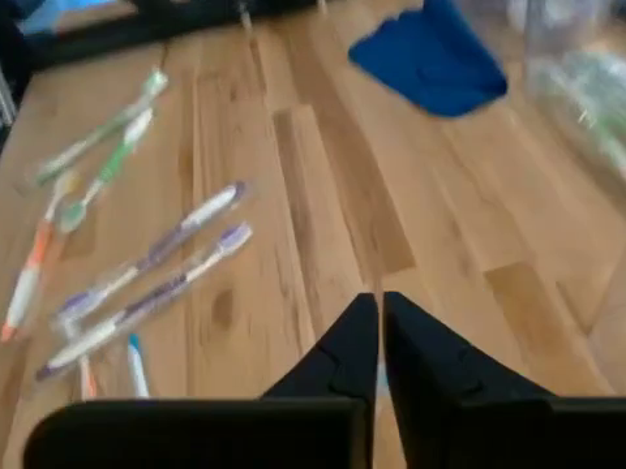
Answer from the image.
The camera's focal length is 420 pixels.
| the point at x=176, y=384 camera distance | 301 millimeters |
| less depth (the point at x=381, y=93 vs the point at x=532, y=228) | the point at x=532, y=228 |
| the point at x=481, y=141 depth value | 382 millimeters |
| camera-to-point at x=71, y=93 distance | 561 millimeters |
